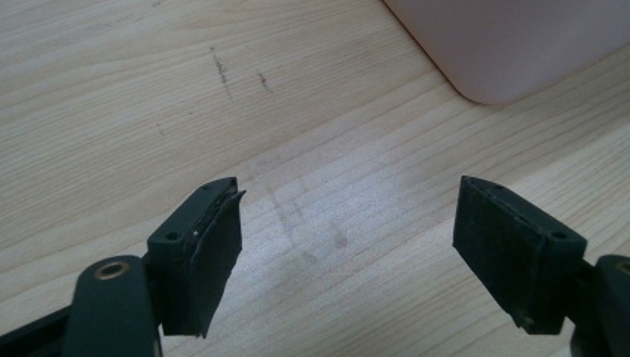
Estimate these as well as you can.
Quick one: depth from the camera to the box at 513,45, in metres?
It's 0.145 m away.
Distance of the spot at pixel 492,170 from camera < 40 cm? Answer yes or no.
Yes
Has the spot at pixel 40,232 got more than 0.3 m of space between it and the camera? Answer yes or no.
No
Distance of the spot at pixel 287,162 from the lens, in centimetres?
Roughly 16.7 cm from the viewpoint.
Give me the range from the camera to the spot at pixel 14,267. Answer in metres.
The depth is 0.154 m.
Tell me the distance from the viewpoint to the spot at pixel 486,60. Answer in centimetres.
Depth: 15.8 cm.
